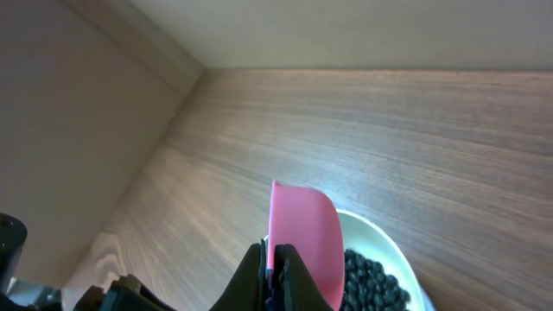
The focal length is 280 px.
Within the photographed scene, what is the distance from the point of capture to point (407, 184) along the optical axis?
12.79 inches

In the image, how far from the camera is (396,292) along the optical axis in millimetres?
228

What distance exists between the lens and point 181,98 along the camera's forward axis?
2.834ft

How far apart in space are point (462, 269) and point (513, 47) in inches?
9.19

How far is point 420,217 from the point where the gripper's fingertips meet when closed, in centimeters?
26.0

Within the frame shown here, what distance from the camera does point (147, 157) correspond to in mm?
845

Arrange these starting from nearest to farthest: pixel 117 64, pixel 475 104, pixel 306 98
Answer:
pixel 475 104, pixel 306 98, pixel 117 64

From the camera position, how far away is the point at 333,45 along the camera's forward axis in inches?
17.62

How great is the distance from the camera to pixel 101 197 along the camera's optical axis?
0.80m

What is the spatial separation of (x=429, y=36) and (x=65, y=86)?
0.79 metres

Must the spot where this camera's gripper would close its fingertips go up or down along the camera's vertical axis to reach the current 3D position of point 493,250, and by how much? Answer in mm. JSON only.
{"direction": "down", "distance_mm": 51}

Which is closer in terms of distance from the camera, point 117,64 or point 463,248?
point 463,248

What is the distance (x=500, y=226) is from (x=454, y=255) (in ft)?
0.16

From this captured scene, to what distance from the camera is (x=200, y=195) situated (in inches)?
22.78

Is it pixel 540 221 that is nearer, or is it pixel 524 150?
pixel 540 221

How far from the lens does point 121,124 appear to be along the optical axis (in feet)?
2.57

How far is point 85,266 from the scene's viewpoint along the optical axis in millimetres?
776

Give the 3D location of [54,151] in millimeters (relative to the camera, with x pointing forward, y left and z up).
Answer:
(708, 559, 8)

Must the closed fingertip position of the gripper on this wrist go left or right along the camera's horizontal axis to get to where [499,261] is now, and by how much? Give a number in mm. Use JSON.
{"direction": "right", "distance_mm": 198}

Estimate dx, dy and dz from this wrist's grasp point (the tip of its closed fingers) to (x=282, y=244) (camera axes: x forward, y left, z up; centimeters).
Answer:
(0.0, -0.3, 0.4)

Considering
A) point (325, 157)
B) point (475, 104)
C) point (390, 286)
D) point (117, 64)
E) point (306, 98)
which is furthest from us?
point (117, 64)

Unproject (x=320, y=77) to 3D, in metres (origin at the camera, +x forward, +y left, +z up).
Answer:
(0.514, -0.087, 0.142)

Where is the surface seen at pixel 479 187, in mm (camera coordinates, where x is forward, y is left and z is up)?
(278, -206, -33)

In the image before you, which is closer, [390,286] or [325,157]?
[390,286]

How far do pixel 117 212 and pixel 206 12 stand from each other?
0.61 metres

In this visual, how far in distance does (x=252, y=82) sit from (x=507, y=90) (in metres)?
0.48

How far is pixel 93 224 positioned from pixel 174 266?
432mm
